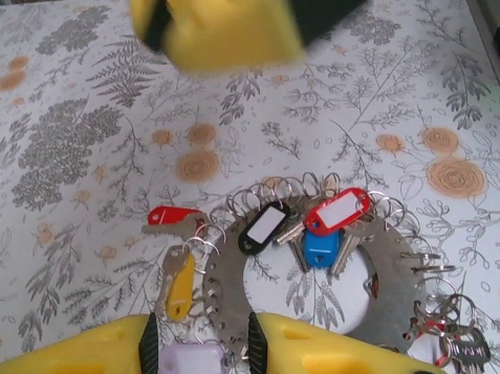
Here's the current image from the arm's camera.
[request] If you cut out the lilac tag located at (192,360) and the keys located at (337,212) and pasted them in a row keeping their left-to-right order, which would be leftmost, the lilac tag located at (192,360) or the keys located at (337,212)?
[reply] the lilac tag
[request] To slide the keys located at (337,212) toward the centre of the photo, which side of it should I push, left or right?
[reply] right
